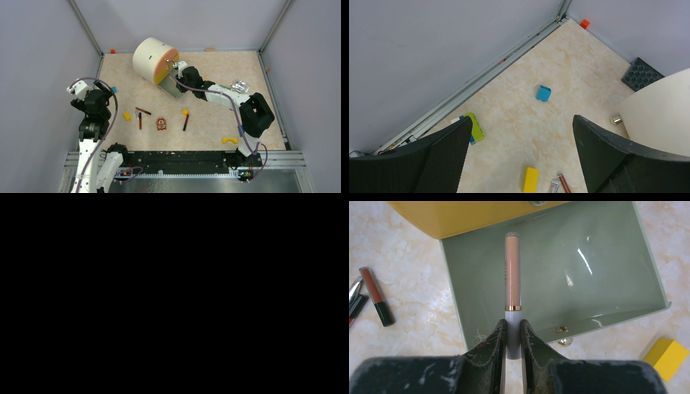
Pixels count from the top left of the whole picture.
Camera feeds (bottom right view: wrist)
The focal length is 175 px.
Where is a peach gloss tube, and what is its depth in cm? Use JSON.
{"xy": [512, 269], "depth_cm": 15.0}
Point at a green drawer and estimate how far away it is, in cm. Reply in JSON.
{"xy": [598, 273], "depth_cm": 24.3}
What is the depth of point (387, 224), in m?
0.29
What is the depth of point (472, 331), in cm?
19.0
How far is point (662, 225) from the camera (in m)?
0.27
